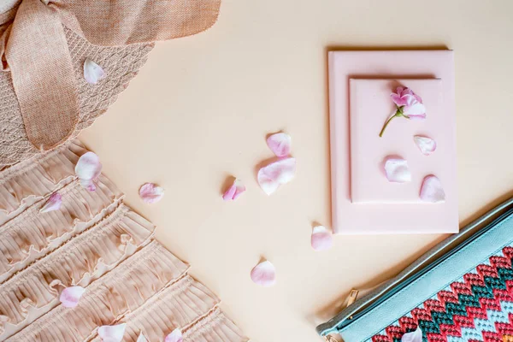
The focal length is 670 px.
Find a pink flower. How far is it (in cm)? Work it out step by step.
Pixel: (406, 106)
Edge pixels: (380, 132), (419, 96)
Size in pixels = √((419 − 380)² + (132 − 96)²) = 53 px
Physical size ≈ 6.0 cm
Depth = focal length × physical size ÷ size in pixels = 670 × 6.0 ÷ 53 = 75.8 cm
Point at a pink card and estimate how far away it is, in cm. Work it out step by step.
Pixel: (342, 143)
Edge pixels: (388, 52), (392, 232)
Size in pixels = √((392 − 388)² + (232 − 52)²) = 180 px
Physical size ≈ 20.9 cm
Depth = focal length × physical size ÷ size in pixels = 670 × 20.9 ÷ 180 = 77.8 cm
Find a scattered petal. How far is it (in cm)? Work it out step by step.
Pixel: (276, 174)
Edge pixels: (260, 186), (295, 161)
Size in pixels = √((295 − 260)² + (186 − 161)²) = 43 px
Physical size ≈ 5.1 cm
Depth = focal length × physical size ÷ size in pixels = 670 × 5.1 ÷ 43 = 79.5 cm
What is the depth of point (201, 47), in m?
0.791
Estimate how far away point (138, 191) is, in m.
0.794
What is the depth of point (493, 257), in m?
0.782
